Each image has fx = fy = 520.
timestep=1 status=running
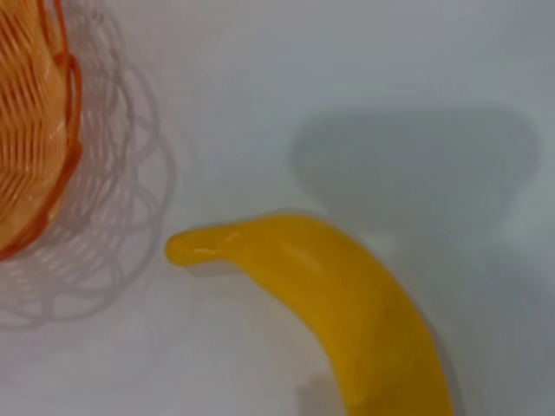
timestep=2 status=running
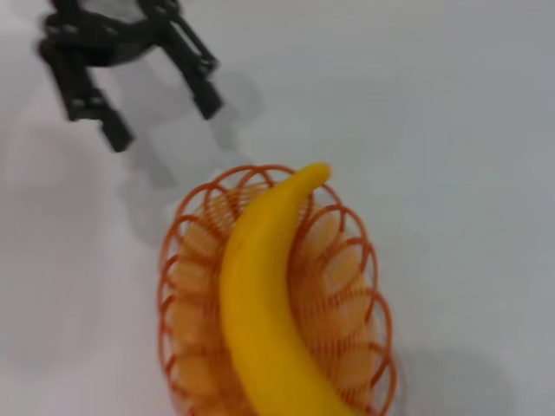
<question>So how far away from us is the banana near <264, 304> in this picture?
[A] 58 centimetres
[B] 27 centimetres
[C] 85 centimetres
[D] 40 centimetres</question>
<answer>[B]</answer>
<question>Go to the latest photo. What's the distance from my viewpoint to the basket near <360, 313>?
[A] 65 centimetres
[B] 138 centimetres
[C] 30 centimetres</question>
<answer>[C]</answer>
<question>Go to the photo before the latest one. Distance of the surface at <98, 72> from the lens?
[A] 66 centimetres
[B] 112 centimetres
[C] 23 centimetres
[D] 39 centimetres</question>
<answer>[C]</answer>
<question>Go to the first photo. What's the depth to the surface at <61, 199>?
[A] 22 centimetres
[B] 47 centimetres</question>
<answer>[A]</answer>
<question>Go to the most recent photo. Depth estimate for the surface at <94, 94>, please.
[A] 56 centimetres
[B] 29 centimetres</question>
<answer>[B]</answer>
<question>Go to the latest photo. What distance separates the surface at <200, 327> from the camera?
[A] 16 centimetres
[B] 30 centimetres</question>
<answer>[B]</answer>
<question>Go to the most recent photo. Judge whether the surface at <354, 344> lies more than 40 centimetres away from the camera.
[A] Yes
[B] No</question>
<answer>[B]</answer>
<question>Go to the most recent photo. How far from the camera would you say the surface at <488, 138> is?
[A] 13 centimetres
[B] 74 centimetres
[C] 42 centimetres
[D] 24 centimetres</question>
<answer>[C]</answer>
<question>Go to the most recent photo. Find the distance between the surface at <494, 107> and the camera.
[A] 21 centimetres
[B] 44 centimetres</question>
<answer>[B]</answer>
